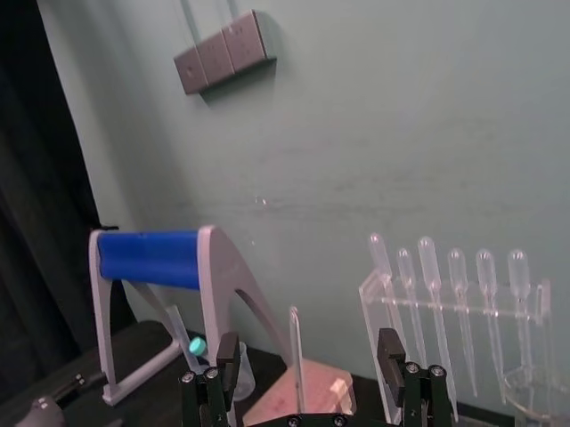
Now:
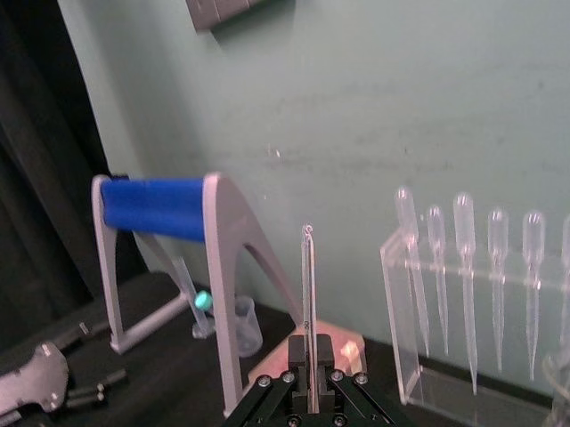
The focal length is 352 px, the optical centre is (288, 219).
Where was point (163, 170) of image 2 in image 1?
[153, 220]
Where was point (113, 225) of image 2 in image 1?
[109, 277]
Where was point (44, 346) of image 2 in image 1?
[40, 399]
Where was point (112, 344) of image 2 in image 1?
[104, 397]
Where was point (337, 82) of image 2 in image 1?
[316, 136]
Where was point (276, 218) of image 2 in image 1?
[264, 263]
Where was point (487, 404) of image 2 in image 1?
out of view
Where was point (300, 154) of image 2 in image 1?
[285, 202]
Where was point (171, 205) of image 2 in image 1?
[167, 256]
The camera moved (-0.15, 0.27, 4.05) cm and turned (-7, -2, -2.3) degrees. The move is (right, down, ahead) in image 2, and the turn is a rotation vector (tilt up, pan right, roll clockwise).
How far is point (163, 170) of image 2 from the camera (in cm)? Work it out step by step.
Match in image 1: (153, 220)
Lens distortion: small
With the camera's turn undone = (153, 220) rotated by (7, 2, 2.3) degrees = (167, 172)
Disparity in x = 167 - 163 = 4 px, too small to triangulate
Estimated depth ≈ 115.9 cm
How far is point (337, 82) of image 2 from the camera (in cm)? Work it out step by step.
Match in image 1: (316, 136)
Lens distortion: small
With the camera's turn undone = (316, 136) rotated by (7, 2, 2.3) degrees = (334, 90)
Disparity in y = 90 - 82 = 8 px, too small to triangulate
Estimated depth ≈ 63.8 cm
